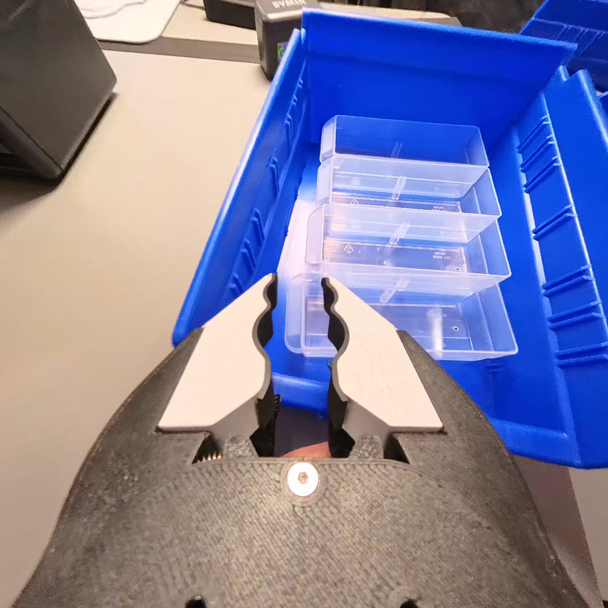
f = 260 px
Q: How far away does pixel (483, 218) sit from the point where this was shot?
A: About 20.7 cm
Q: Find the distance between pixel (304, 38) and the camera.
A: About 20.7 cm
Q: Which has the lower depth value, pixel (599, 196) or pixel (391, 110)?
A: Pixel (599, 196)
Q: From where this photo was taken, how far away is pixel (351, 530)?
A: About 4.4 cm
Q: Need to know the nearer one: pixel (173, 409) or pixel (577, 62).
A: Pixel (173, 409)
